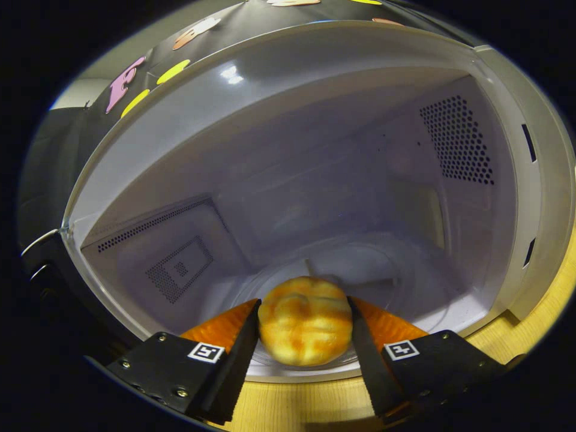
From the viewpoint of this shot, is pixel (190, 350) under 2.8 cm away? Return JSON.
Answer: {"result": false}
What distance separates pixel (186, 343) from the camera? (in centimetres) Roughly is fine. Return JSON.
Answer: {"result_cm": 6}
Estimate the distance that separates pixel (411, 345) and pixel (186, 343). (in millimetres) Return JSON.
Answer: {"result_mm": 93}
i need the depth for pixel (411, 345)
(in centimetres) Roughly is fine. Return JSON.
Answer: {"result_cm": 5}
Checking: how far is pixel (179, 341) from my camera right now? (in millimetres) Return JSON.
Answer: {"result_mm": 58}
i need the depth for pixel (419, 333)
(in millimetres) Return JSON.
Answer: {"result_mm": 59}
